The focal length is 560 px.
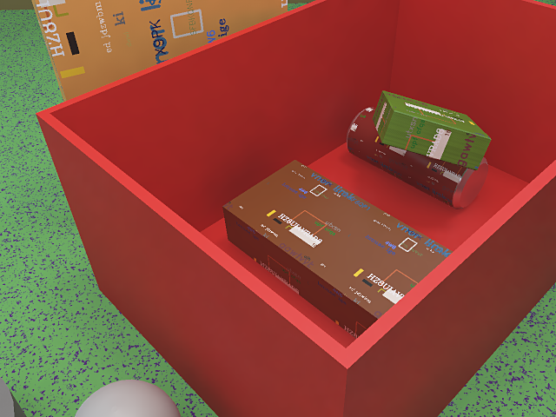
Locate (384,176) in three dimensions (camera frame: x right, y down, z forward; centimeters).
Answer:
(10.8, -3.2, 56.3)

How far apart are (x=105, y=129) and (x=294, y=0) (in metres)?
0.630

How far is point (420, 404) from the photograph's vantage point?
0.317 meters

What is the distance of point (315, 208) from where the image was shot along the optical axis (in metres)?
0.457

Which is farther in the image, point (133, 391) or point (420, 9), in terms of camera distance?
point (420, 9)

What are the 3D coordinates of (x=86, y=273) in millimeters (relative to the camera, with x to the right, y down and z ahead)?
(-165, 56, 478)

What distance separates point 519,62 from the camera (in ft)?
1.629

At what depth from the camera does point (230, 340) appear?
0.285 meters

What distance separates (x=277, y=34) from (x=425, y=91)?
203 millimetres

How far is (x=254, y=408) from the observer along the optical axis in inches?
12.16

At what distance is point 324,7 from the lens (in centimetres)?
48.4

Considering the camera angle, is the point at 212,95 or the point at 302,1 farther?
the point at 302,1

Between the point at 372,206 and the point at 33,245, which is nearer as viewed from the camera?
the point at 372,206

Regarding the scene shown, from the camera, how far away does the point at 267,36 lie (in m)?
0.452

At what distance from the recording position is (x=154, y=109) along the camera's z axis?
407 mm

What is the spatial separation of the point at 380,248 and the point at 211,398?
0.163 meters

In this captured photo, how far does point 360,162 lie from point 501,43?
0.173m

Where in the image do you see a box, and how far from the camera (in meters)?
[330, 245], 0.425 meters
